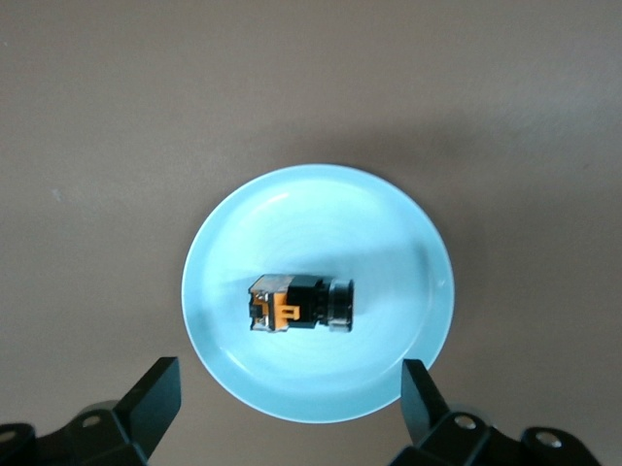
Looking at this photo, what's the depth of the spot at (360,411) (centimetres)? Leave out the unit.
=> 27.2
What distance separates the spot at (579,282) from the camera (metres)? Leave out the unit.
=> 0.271
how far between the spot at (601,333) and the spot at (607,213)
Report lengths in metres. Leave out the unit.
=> 0.090
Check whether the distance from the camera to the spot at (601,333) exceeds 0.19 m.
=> Yep.
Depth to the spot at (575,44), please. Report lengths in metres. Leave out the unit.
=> 0.242
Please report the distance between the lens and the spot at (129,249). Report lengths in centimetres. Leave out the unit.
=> 27.2
